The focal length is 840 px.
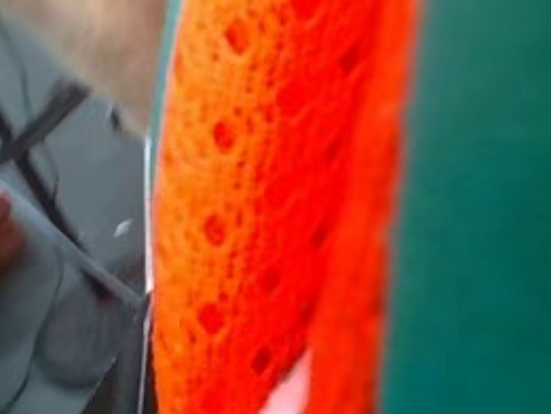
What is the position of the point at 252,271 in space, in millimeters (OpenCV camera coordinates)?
(-2, 5, 59)

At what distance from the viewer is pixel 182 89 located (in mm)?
63

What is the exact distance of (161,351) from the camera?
6.4 cm

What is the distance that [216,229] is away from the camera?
0.06 metres

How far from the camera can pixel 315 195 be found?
5.9 cm

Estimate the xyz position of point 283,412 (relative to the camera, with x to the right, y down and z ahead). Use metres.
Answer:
(0.001, 0.014, 0.057)

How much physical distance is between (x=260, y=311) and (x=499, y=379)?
1.7cm

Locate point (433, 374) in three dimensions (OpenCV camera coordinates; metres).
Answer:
(0.009, 0.010, 0.051)

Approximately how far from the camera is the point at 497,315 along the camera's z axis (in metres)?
0.05

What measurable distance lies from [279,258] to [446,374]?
1.5 centimetres

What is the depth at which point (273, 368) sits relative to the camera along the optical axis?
0.06m

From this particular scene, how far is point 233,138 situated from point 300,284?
0.01m

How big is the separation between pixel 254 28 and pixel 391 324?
2.3cm

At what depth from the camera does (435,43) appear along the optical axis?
5.1 centimetres

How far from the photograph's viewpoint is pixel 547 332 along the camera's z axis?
5.0cm

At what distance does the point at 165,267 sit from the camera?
63 millimetres
